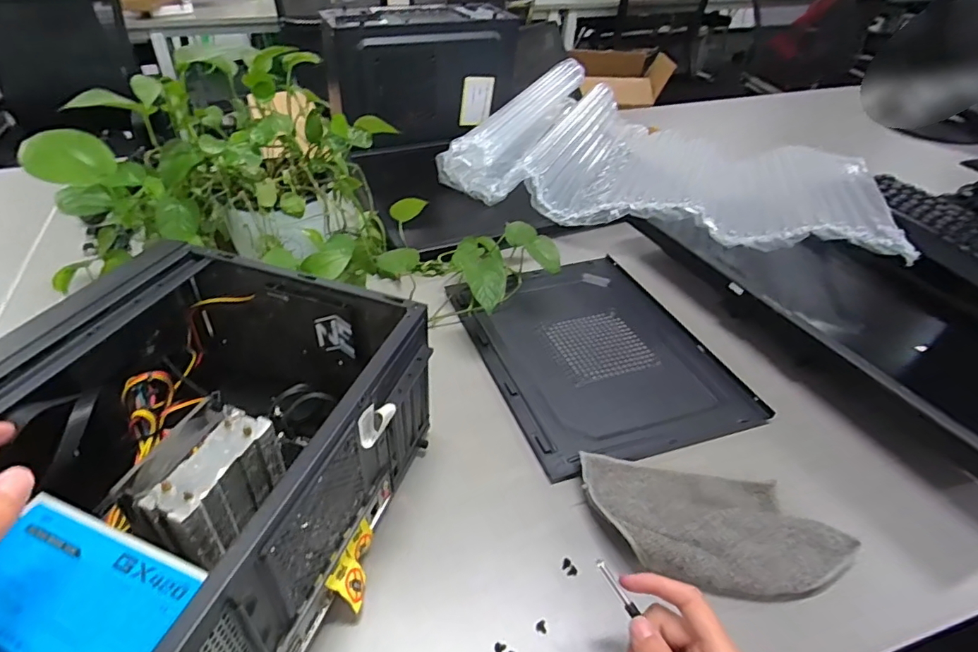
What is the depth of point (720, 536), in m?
0.448
